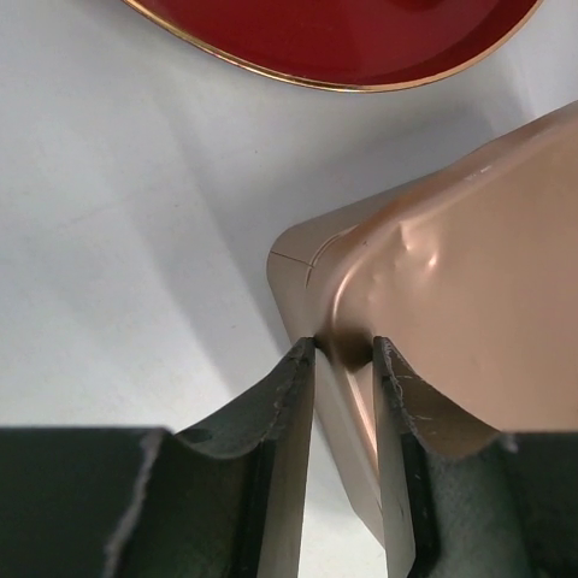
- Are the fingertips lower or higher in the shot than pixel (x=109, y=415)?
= higher
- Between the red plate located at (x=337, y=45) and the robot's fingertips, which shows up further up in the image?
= the red plate located at (x=337, y=45)
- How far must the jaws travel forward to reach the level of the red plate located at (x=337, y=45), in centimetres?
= 14.4
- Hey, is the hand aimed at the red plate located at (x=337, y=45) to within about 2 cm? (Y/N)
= N
